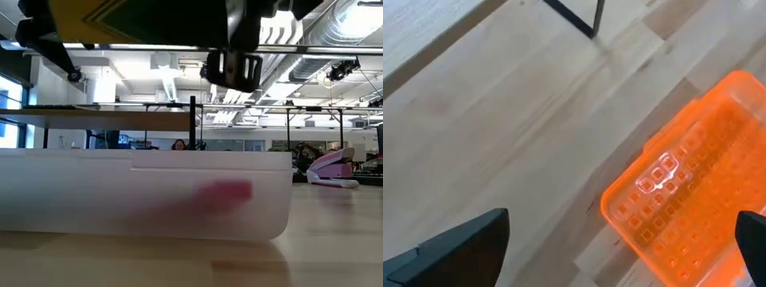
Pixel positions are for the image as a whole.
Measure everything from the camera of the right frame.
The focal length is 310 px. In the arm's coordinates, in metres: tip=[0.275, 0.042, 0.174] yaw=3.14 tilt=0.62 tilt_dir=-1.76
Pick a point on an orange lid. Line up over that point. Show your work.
Orange lid: at (714, 202)
Spot straight below the gripper: (587, 244)
Error right in the picture ≈ 0.129 m
Error up in the picture ≈ 0.041 m
Picture right, in the arm's axes = (cos(yaw), sin(yaw)) = (cos(3.14), sin(3.14)) = (-1.000, 0.002)
Picture up, in the arm's axes = (-sin(yaw), cos(yaw)) = (-0.002, -1.000)
Move = error right * picture right + error up * picture up = 0.129 * (-1.000, 0.002) + 0.041 * (-0.002, -1.000) = (-0.129, -0.041) m
New position = tip + move = (0.275, 0.042) + (-0.129, -0.041) = (0.146, 0.001) m
Length of the move = sqrt((-0.129)^2 + (-0.041)^2) = 0.135 m
Lined up before the move (within 0.02 m)? 0.135 >= 0.02, so no
